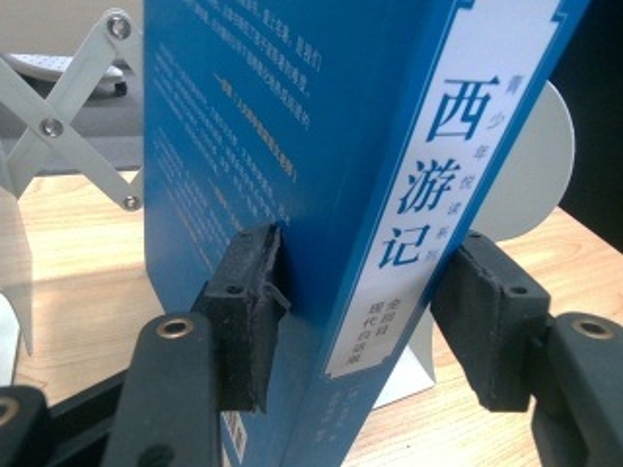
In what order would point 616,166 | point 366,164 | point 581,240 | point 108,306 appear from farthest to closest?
point 616,166 → point 581,240 → point 108,306 → point 366,164

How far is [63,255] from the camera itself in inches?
10.59

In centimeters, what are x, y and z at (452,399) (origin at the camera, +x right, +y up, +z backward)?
(8.2, -9.7, -24.5)

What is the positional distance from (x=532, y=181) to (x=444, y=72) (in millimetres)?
150

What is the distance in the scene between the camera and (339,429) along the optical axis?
4.33 inches

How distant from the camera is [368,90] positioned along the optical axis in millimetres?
58

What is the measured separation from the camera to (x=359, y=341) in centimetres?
8.3

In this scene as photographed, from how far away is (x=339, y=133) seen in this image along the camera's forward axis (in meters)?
0.065

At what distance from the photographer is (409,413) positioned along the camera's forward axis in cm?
23.2

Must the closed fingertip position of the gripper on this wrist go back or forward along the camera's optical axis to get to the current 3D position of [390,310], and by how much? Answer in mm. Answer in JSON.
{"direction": "back", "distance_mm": 33}

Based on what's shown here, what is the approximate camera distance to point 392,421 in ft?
0.745

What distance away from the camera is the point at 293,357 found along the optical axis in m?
0.091

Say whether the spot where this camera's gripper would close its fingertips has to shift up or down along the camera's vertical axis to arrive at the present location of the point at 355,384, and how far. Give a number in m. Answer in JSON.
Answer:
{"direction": "down", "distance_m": 0.026}

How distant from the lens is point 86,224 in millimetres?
295

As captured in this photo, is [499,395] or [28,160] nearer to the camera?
[499,395]

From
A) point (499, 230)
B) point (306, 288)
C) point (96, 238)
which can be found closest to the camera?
point (306, 288)

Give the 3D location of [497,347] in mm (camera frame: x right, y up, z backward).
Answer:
(33, -20, -74)

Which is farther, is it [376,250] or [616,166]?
[616,166]

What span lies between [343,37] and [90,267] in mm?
255

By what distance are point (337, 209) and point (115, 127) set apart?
1.709 m

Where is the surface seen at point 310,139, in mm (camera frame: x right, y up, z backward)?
(0, 16, -73)

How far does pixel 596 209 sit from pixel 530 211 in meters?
0.966

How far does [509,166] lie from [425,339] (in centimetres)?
11.6

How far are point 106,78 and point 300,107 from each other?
191.4 cm

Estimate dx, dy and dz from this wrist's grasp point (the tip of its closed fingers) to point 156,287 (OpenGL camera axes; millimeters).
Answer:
(-102, -25, -139)

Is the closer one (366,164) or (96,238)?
(366,164)

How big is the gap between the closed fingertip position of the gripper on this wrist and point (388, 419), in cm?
15.1
